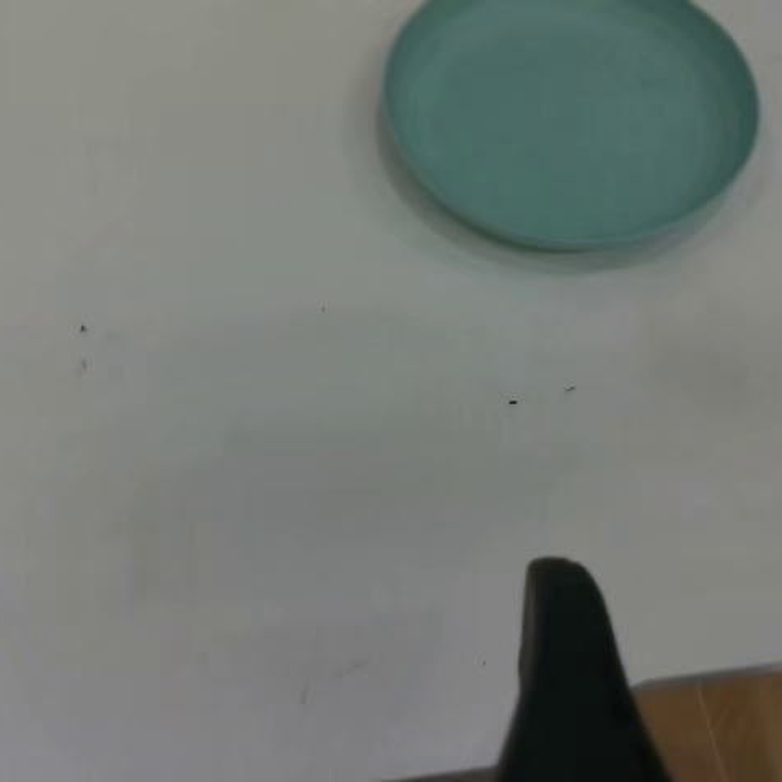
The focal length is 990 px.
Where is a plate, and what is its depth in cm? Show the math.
Location: (569, 123)
Opposite edges: (388, 124), (756, 124)
Size in the image = 756 - 388 = 368 px
Physical size ≈ 18.9 cm
Distance = focal length * physical size / size in the image = 990 * 18.9 / 368 = 50.8 cm
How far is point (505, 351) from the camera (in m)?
0.482
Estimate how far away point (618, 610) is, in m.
0.429
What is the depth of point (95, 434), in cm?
46.2
